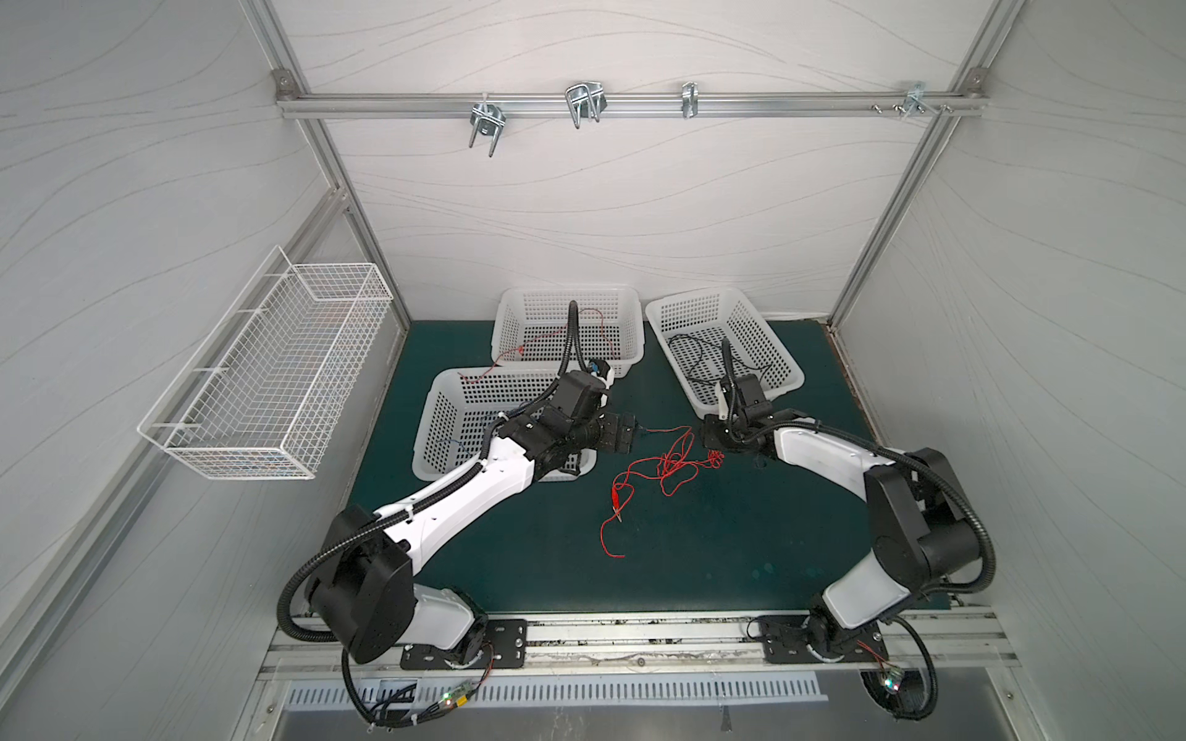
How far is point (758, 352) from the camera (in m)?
1.115
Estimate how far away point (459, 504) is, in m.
0.486
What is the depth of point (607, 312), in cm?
122.7
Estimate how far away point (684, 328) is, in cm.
121.3
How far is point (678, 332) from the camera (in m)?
1.204
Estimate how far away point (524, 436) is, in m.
0.586
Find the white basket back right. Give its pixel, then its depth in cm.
(690, 328), 121.3 cm
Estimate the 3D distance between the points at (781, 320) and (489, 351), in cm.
77.5
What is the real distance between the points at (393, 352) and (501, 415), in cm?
73.6
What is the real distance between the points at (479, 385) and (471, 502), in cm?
56.0
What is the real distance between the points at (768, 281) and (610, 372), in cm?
63.1
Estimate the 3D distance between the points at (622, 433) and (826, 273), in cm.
77.1
